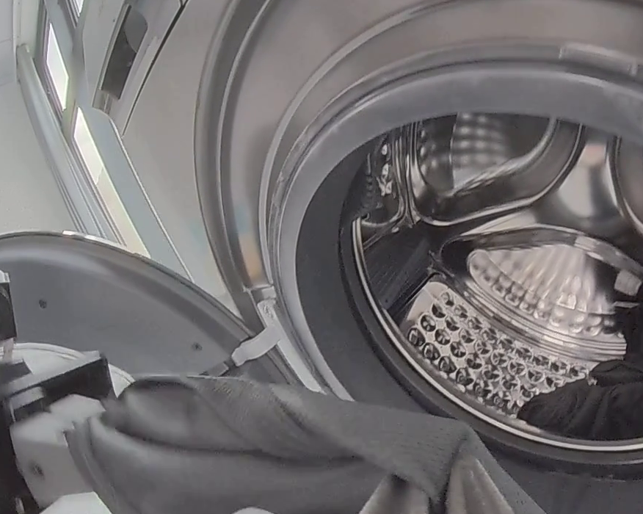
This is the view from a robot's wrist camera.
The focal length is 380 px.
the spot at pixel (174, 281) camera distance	0.300 meters.
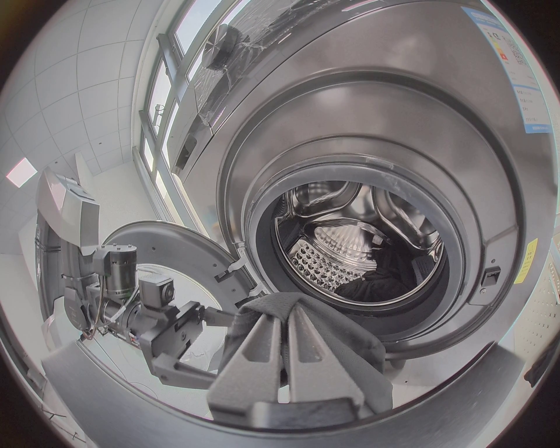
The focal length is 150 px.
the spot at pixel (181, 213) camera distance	2.259 meters.
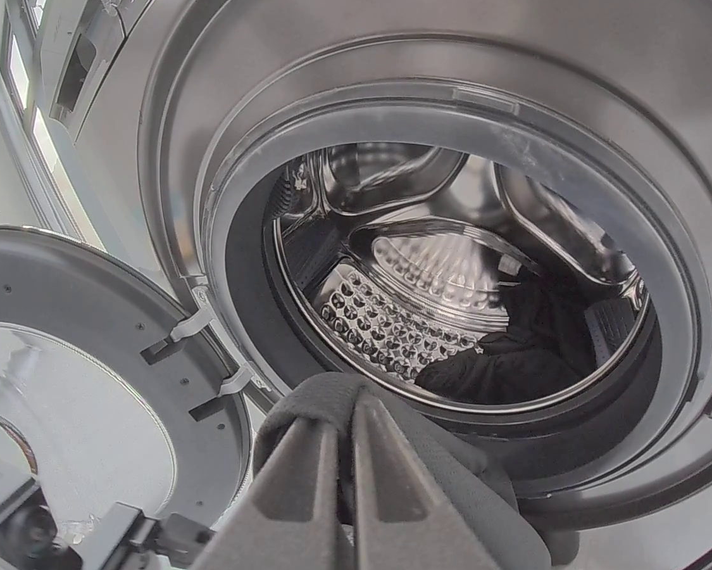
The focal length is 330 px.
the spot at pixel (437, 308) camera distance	0.562 meters.
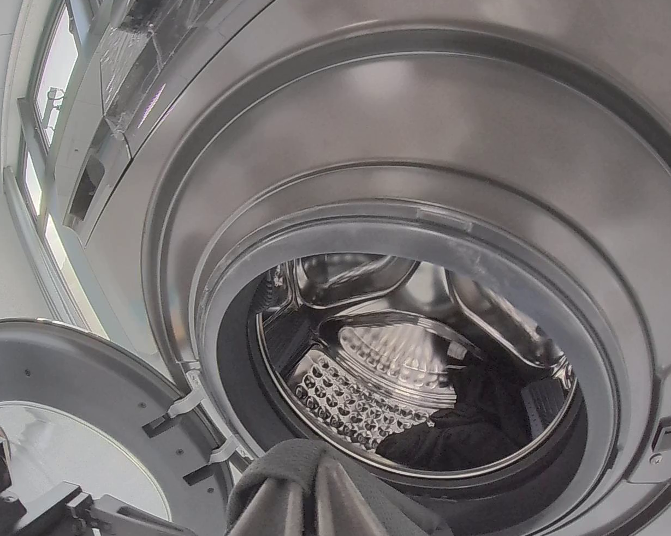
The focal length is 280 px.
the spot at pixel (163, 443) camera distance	0.225 meters.
